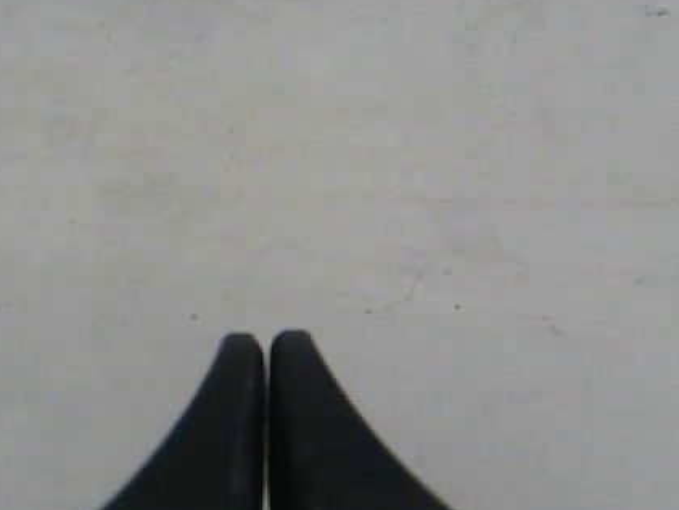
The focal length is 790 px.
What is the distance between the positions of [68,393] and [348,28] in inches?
7.09

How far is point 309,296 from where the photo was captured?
0.984 feet

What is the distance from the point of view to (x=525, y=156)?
293 millimetres

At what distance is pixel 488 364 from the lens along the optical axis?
0.948 ft

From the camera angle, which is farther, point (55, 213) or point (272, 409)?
point (55, 213)

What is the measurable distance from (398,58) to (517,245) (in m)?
0.08

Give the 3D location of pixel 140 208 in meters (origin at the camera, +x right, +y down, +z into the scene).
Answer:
(-0.079, -0.018, 0.313)

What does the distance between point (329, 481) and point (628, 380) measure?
22.3 cm

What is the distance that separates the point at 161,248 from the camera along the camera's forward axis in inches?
12.21

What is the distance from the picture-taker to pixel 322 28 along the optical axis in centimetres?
30.9

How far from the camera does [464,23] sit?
0.30 meters

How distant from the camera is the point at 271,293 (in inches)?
11.90

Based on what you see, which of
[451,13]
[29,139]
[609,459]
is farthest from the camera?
[29,139]

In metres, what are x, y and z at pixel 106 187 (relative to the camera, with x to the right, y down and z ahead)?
(-0.094, -0.027, 0.316)

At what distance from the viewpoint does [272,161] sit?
30.7cm

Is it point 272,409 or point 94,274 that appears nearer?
point 272,409

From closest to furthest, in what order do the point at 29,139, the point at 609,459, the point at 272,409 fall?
the point at 272,409 → the point at 609,459 → the point at 29,139

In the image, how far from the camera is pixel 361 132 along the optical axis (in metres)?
0.30

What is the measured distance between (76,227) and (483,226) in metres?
0.16

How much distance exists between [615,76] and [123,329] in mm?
206

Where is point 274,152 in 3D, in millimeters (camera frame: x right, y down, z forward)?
(-25, -40, 307)

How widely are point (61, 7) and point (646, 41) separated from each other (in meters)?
0.23
